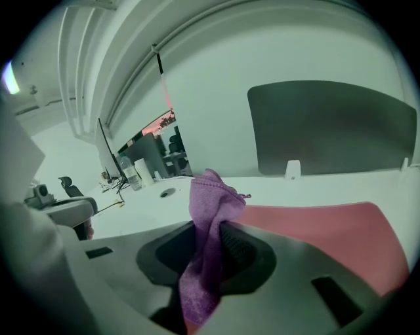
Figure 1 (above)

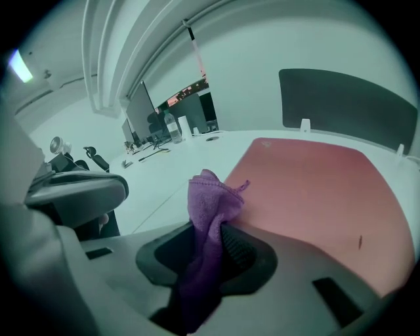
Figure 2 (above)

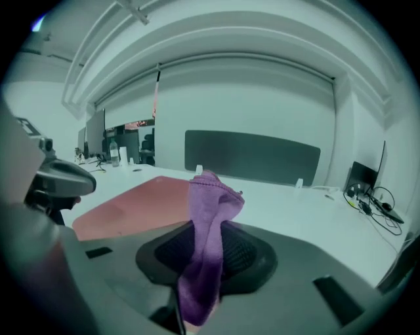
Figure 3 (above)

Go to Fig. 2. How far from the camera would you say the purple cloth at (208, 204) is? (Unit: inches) 3.8 inches
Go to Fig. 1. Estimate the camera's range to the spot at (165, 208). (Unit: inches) 10.7 inches
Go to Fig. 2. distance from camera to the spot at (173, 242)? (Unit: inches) 2.5 inches
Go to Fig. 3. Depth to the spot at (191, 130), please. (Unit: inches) 20.4 inches
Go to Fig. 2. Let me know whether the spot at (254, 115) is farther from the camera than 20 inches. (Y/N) Y
